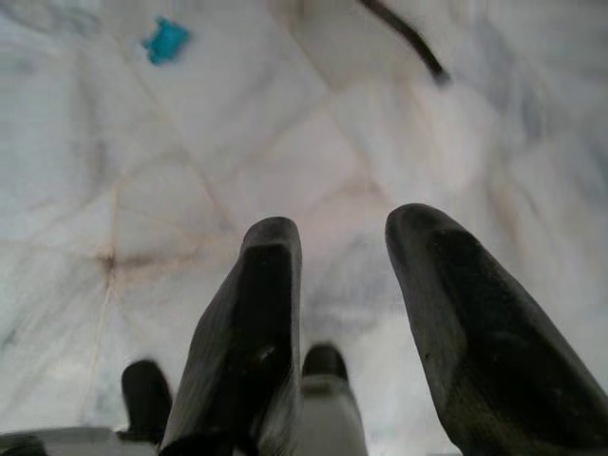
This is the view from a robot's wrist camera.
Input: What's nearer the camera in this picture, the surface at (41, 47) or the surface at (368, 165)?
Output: The surface at (368, 165)
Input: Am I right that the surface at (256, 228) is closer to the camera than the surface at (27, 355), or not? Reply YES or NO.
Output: YES
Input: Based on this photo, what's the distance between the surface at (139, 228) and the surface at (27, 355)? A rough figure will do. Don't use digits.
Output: Eleven inches
